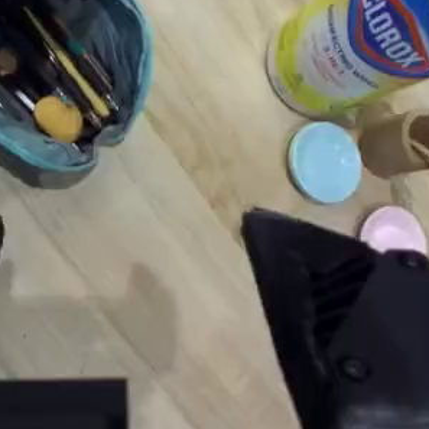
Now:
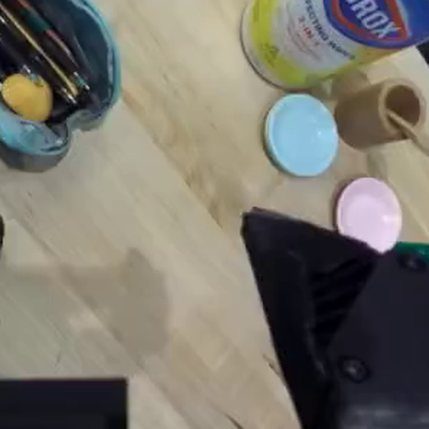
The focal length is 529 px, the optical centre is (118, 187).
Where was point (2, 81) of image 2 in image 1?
[35, 102]
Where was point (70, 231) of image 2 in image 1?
[95, 249]
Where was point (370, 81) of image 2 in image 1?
[394, 111]
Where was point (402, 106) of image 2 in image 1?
[426, 135]
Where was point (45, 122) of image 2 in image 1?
[74, 142]
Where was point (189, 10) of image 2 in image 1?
[217, 39]
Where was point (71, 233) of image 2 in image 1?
[97, 250]
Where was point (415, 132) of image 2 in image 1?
out of view
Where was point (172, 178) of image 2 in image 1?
[196, 200]
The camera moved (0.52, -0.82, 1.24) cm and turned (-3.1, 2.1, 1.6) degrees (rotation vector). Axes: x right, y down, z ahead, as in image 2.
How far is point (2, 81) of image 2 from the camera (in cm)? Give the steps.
Match in image 1: (35, 102)
Lens distortion: small
Corrected for the turn = (35, 102) rotated by (3.1, -2.1, -1.6) degrees = (11, 74)
Parallax in x = 11 - 2 = 9 px, too small to triangulate
Depth by eye ≈ 40.4 cm
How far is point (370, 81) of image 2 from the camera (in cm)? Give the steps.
Match in image 1: (394, 111)
Lens distortion: small
Corrected for the turn = (394, 111) rotated by (3.1, -2.1, -1.6) degrees = (370, 76)
Parallax in y = 76 - 81 = -5 px, too small to triangulate
Depth by eye ≈ 55.2 cm
